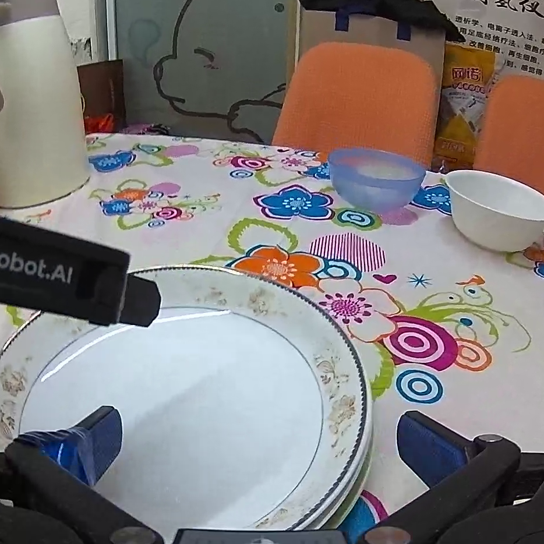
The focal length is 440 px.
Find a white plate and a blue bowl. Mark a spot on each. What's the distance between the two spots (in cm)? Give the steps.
White plate: pixel (242, 399), depth ≈ 19.0 cm
Blue bowl: pixel (375, 181), depth ≈ 37.8 cm
Offset in the image plane ≈ 19.1 cm
Depth offset = 37.8 − 19.0 = 18.8 cm
Distance = √(offset in the image plane² + depth offset²) = √(19.1² + 18.8²) = 26.8 cm
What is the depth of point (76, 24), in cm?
151.5
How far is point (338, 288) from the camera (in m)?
0.311
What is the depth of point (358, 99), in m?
0.893
